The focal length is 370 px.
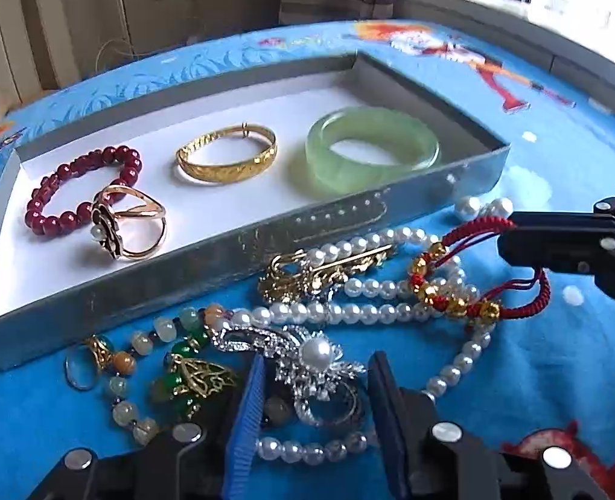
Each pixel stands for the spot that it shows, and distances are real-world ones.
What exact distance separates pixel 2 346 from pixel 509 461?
18.3cm

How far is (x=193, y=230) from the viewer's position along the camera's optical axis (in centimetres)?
17.8

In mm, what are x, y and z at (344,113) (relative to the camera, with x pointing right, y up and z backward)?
(23, 85, -219)

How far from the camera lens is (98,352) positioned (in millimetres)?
125

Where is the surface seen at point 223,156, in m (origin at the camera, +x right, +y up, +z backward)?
(-0.052, 0.058, -0.222)

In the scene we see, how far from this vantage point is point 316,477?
10.4cm

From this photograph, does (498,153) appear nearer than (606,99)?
Yes

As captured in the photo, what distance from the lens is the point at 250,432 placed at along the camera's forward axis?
8.9cm

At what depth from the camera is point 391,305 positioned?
0.147m

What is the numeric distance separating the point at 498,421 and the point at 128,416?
13.5 cm

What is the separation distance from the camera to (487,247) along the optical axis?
171 mm

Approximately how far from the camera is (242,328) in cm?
12.9

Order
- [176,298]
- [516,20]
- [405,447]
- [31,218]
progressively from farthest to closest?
1. [516,20]
2. [31,218]
3. [176,298]
4. [405,447]

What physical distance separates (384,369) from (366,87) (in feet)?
0.812

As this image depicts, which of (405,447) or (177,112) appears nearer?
(405,447)

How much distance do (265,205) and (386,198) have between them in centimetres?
6.3

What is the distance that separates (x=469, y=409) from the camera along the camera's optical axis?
0.385ft

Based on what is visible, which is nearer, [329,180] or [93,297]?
[93,297]

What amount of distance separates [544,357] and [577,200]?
0.136 m

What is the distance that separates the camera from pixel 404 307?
0.143 metres

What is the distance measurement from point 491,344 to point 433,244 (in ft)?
0.163

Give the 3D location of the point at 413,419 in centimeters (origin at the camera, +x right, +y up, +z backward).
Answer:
(2.5, -4.1, -8.0)

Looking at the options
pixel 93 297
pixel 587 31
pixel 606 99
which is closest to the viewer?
pixel 93 297
